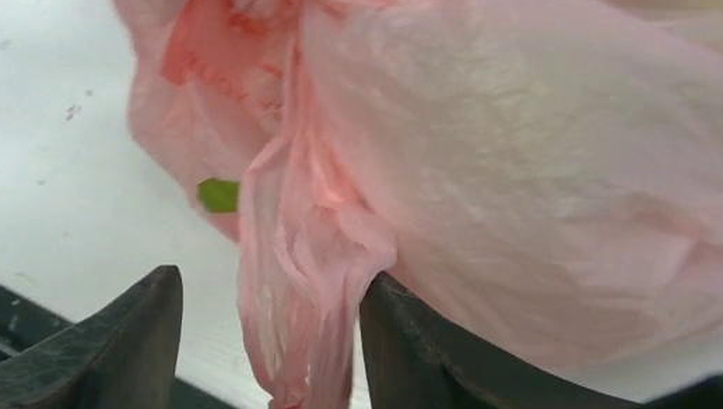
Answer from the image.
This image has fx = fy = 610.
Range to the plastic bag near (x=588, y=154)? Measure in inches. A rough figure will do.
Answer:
6 inches.
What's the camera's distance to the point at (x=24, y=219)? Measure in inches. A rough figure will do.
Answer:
13 inches.
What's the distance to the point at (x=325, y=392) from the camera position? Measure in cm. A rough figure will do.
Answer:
15 centimeters.
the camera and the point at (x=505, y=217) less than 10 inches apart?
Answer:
Yes.
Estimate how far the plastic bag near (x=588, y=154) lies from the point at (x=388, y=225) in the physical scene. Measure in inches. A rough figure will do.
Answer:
2 inches.
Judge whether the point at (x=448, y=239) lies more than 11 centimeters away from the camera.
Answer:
Yes.
